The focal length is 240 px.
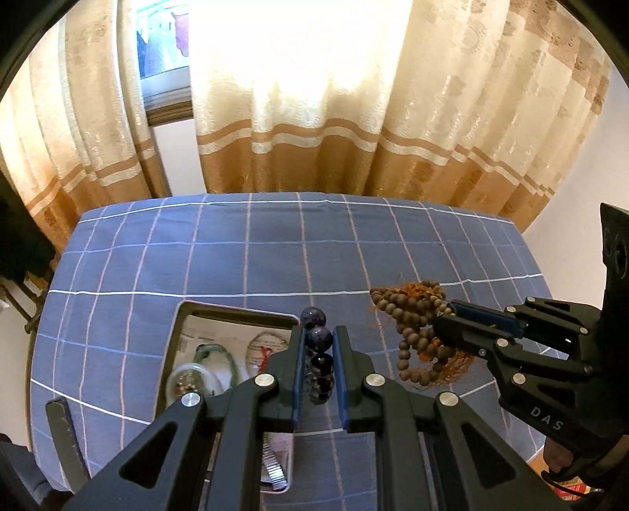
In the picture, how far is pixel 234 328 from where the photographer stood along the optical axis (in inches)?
11.28

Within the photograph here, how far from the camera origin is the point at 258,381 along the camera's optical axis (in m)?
0.077

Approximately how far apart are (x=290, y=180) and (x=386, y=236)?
18.23 inches

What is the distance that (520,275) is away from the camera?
16.38 inches

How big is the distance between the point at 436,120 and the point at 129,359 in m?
0.943

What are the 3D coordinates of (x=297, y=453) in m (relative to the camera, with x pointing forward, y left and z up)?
(0.215, 0.022, -0.206)

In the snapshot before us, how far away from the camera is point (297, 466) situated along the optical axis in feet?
0.673

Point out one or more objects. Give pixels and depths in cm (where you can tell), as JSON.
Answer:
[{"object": "green bangle", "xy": [220, 350]}, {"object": "jewelry tray", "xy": [189, 311], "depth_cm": 27.5}, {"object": "clear round case", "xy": [189, 377]}, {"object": "dark blue bead bracelet", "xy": [319, 354]}, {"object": "blue checked cloth", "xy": [275, 244], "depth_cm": 37.0}, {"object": "thin bracelet", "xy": [267, 342]}]

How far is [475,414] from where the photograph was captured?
54 mm

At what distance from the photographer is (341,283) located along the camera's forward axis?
34.9 cm

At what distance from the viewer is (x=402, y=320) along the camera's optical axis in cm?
15.0

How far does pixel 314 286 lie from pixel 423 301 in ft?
0.662

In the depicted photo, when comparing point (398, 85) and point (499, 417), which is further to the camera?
point (398, 85)

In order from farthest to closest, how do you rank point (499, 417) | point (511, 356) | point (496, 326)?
point (499, 417)
point (496, 326)
point (511, 356)

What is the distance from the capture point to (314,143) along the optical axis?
2.099ft

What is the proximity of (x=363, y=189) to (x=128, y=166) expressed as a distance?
82.6 centimetres

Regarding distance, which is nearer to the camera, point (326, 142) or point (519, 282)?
point (519, 282)

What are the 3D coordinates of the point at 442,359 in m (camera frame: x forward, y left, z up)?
(0.131, -0.080, -0.057)
